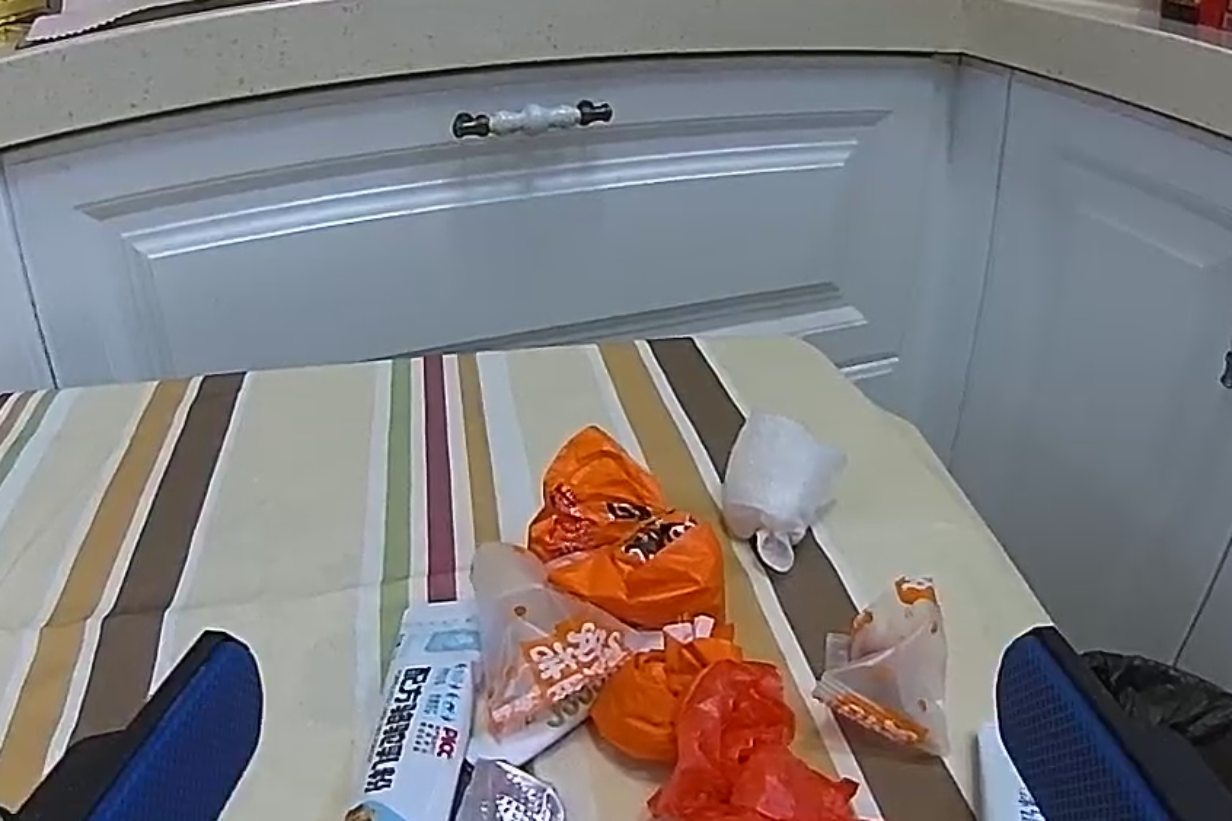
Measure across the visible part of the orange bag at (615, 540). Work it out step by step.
True size: about 8.3 cm
Edge pixels: (545, 476), (698, 617)
Apparent size = sqrt((698 - 545)^2 + (617 - 476)^2) = 208 px
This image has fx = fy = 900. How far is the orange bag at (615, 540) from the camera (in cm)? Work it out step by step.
Distance = focal length * true size / apparent size = 900 * 8.3 / 208 = 35.9 cm
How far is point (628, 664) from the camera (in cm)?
28.3
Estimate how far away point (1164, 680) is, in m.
0.59
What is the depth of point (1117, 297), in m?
0.67
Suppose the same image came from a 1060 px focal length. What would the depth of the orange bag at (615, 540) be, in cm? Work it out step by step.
Distance = focal length * true size / apparent size = 1060 * 8.3 / 208 = 42.3 cm
